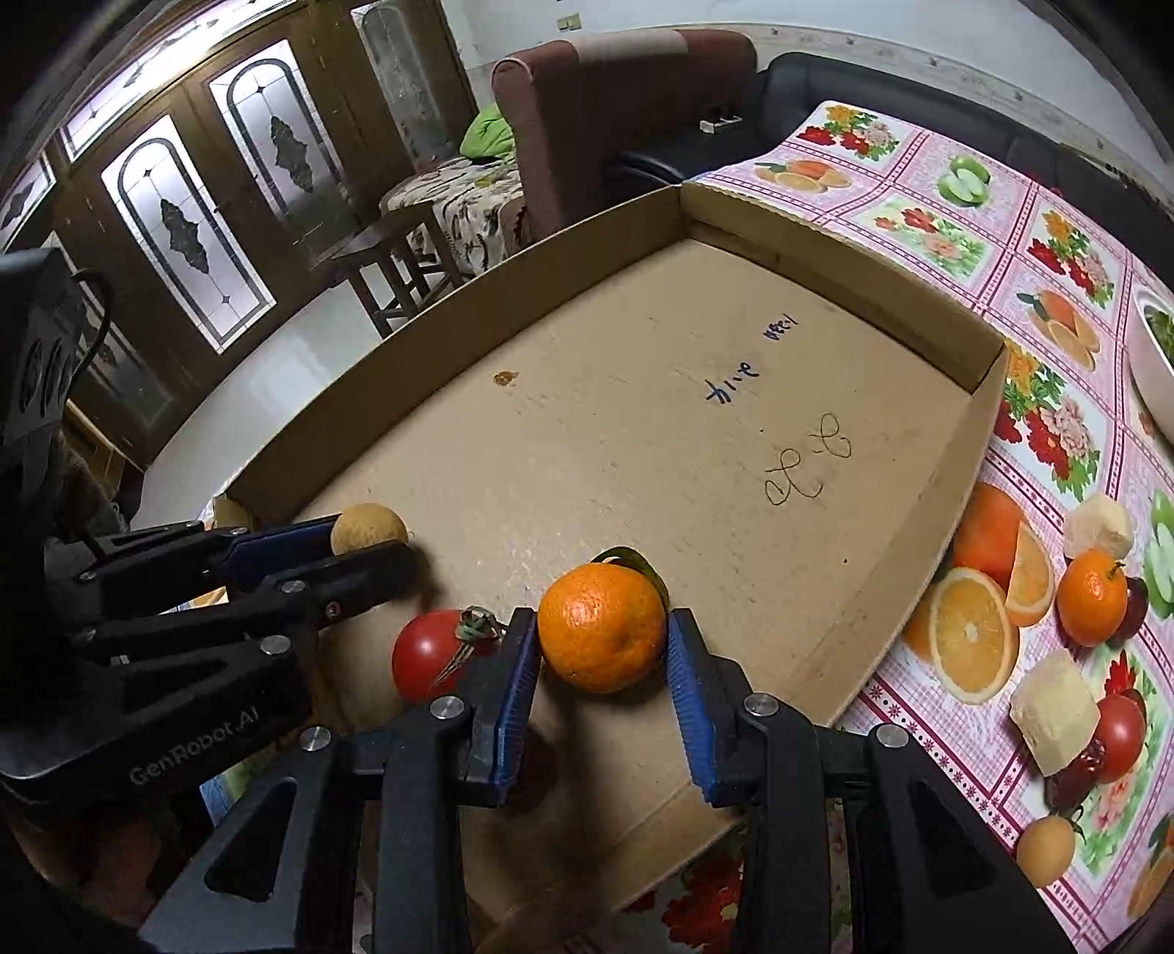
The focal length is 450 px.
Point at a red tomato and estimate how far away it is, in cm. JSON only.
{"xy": [428, 653], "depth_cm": 10.8}
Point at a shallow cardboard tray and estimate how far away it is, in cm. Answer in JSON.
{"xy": [660, 440], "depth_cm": 16.9}
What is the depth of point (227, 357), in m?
2.025
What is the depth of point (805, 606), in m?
0.130
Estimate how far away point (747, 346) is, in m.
0.188
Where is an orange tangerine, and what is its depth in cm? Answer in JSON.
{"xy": [602, 628], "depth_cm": 10.5}
